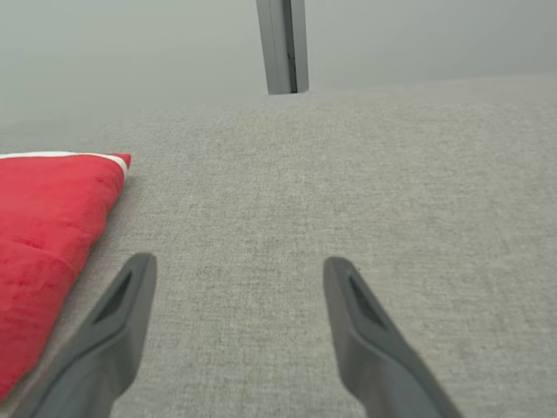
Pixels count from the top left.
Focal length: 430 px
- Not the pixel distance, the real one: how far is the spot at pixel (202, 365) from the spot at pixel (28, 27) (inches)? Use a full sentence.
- Measured point to point, the spot at pixel (202, 365) and the spot at pixel (28, 27) are 27.8 inches apart.
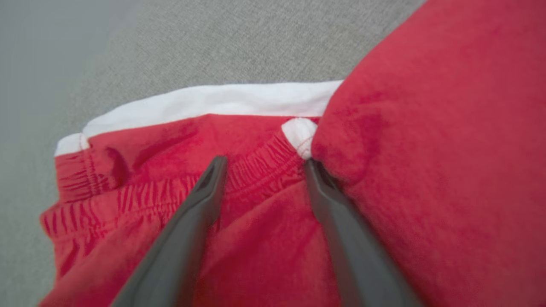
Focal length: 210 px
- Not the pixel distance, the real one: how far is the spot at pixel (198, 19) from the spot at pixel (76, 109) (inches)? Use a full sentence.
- Measured point to point, the spot at pixel (198, 19) and the spot at pixel (76, 109) are 4.2 inches apart.
